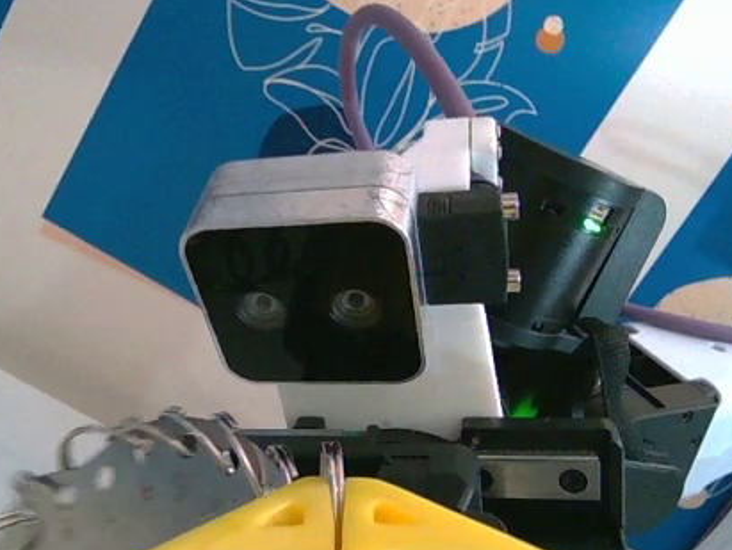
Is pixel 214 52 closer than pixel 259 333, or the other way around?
pixel 259 333

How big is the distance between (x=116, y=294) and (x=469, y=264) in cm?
61.9

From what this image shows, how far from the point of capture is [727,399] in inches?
11.33

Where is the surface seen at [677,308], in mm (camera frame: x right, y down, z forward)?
(310, 33, 714)

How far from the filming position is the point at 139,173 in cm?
66.2

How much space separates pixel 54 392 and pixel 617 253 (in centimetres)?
64.8

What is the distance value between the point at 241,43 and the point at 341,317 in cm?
55.7

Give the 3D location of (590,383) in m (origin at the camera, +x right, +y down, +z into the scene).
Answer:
(0.076, 0.037, 0.241)

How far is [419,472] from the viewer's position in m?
0.144

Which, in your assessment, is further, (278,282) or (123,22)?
(123,22)

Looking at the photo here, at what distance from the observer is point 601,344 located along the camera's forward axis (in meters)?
0.239

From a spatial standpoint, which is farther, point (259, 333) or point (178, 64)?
point (178, 64)

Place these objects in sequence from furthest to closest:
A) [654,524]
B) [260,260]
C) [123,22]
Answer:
1. [123,22]
2. [654,524]
3. [260,260]

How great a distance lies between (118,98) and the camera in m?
0.644

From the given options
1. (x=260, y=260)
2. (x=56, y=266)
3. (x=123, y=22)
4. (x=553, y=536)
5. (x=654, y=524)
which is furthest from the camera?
(x=56, y=266)

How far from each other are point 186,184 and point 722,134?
511 mm

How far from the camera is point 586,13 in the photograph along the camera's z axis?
0.639 m

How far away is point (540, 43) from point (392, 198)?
0.579m

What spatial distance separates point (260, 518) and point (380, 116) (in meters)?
0.602

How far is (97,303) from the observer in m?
0.693

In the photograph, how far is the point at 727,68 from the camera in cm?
65.6

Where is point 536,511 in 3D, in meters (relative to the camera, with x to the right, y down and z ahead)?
(0.038, 0.053, 0.160)

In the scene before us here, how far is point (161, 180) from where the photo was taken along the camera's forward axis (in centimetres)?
66.5
